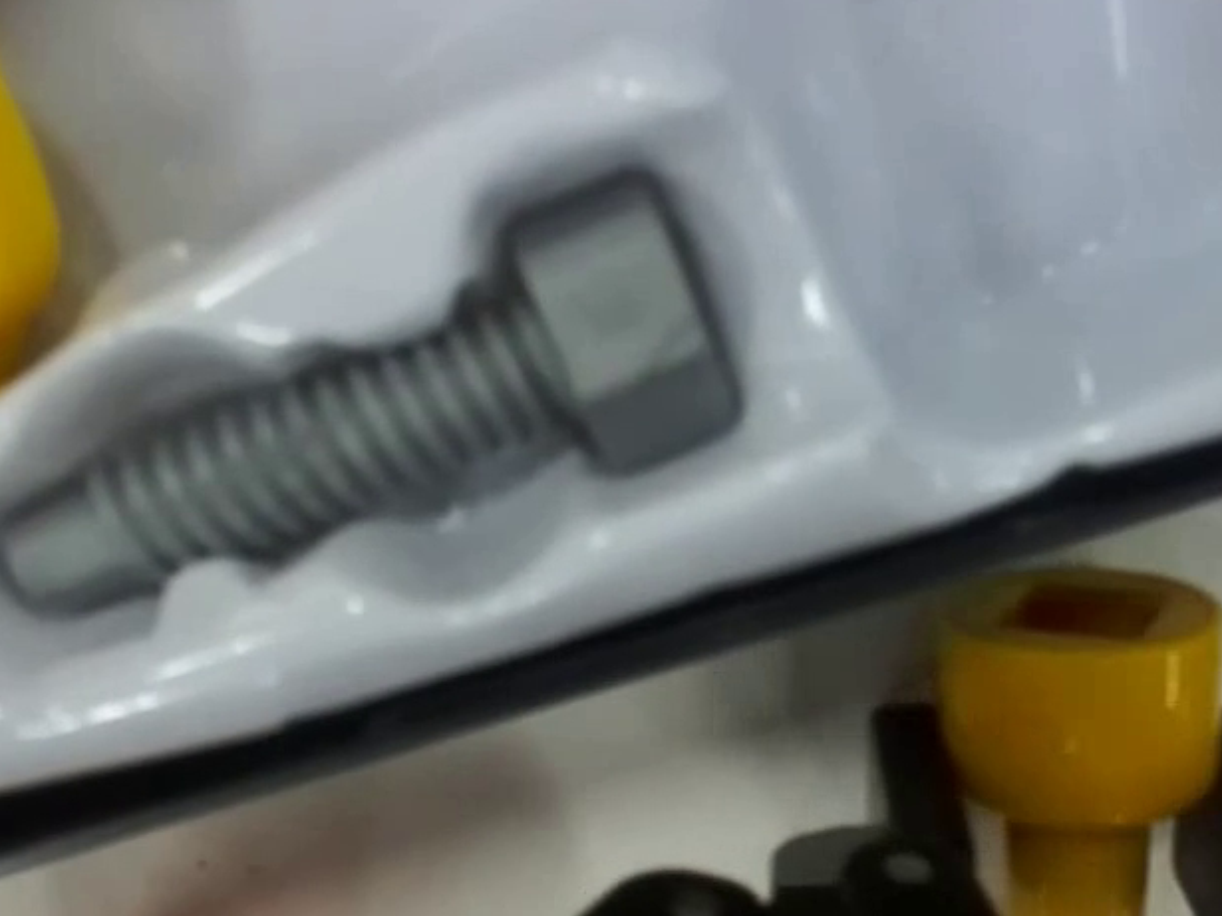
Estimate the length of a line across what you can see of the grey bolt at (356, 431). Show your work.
Real size ~ 5.4 cm
Edges: (0, 577), (706, 288)
Apparent size = sqrt((706 - 0)**2 + (577 - 288)**2) = 763 px
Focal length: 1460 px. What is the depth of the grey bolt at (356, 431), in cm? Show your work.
Distance = focal length * real size / apparent size = 1460 * 5.4 / 763 = 10.3 cm
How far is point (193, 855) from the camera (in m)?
0.162
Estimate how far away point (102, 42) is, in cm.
12.1
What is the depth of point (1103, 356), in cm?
11.4
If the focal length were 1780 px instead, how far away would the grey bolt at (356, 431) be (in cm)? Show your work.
Distance = focal length * real size / apparent size = 1780 * 5.4 / 763 = 12.6 cm
